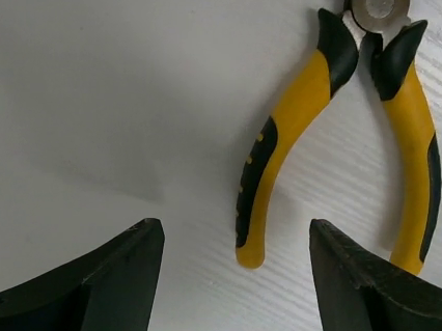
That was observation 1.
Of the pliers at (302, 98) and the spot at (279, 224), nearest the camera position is the pliers at (302, 98).
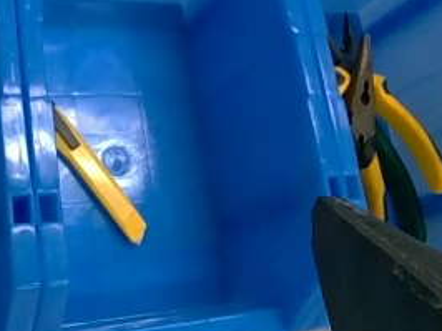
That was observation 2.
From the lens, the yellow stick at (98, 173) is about 375 mm away.
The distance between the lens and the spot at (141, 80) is 415 mm.
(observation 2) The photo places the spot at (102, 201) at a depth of 374 mm.
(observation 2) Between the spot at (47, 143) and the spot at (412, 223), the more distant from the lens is the spot at (412, 223).
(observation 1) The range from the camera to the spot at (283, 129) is 142 mm.
